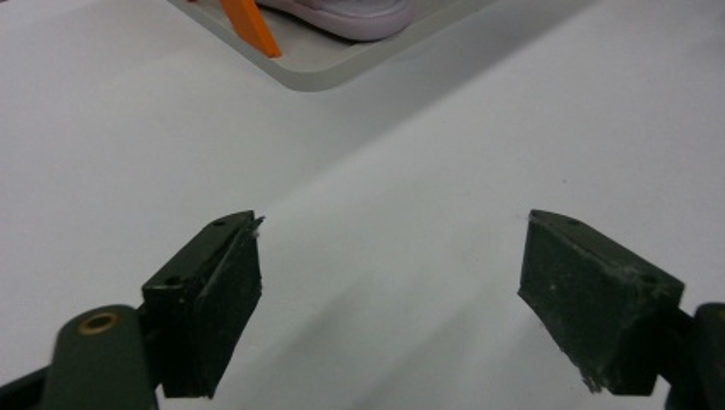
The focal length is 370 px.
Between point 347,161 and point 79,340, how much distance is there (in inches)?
4.93

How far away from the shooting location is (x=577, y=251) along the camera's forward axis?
0.073 m

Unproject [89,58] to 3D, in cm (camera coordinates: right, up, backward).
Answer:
(-17.8, 9.6, -24.0)

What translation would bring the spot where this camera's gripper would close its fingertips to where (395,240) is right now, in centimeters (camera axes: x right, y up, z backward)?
(0.3, -0.6, -2.9)

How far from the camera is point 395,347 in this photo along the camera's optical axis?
0.117m

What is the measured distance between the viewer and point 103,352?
0.179ft

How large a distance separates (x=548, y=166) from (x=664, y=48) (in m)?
0.133

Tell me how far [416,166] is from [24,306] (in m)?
0.158

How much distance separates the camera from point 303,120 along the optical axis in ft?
0.622

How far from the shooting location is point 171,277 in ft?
0.218

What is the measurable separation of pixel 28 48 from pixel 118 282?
22.7 cm

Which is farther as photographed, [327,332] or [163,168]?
[163,168]

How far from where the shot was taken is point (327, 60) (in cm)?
20.2

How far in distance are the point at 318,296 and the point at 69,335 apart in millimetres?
78

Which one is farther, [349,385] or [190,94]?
[190,94]

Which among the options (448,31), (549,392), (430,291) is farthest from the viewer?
(448,31)

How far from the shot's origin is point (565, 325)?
3.07 inches

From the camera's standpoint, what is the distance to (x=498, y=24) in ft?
0.791

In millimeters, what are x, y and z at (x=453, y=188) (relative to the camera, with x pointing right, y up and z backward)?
(38, 7, -156)

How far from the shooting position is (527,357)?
11.3 cm

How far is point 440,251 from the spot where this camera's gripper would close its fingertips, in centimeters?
3.3

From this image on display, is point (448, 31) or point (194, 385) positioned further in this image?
point (448, 31)

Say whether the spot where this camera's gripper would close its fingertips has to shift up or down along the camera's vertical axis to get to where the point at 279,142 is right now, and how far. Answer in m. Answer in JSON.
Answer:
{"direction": "up", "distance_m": 0.038}

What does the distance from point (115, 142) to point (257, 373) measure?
0.472 feet

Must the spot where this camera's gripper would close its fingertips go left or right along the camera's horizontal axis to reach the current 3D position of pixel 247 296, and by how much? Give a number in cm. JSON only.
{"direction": "left", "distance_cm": 3.7}

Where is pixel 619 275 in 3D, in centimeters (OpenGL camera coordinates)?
(4.4, -1.2, -6.4)

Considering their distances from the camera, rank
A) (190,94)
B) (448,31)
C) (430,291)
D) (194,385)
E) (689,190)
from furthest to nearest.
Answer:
(448,31), (190,94), (689,190), (430,291), (194,385)
